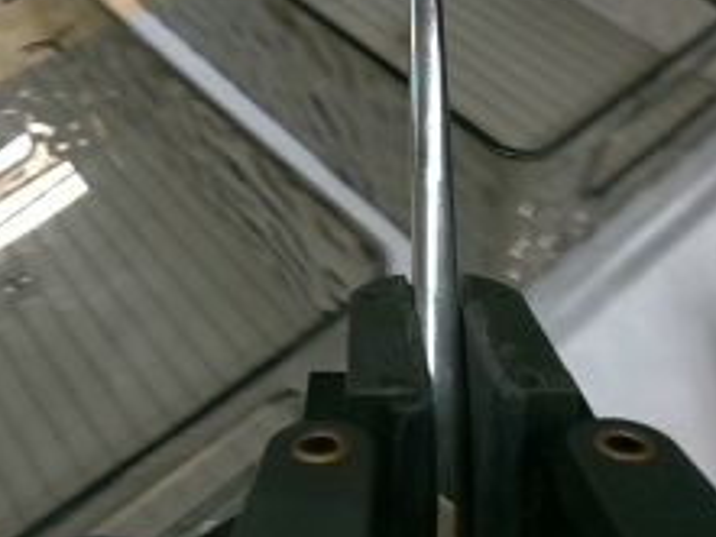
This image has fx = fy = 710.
Operator: I need to know if the spot at pixel column 516, row 270 is closer than 10 centimetres to the camera.
A) No
B) Yes
Robot: A
Operator: Let me know the depth of the spot at pixel column 85, row 473.
A) 46.3 centimetres
B) 21.8 centimetres
Robot: B
Operator: Need depth of the spot at pixel column 328, row 98 from the camera.
A) 16.5 centimetres
B) 36.7 centimetres
C) 24.6 centimetres
Robot: C
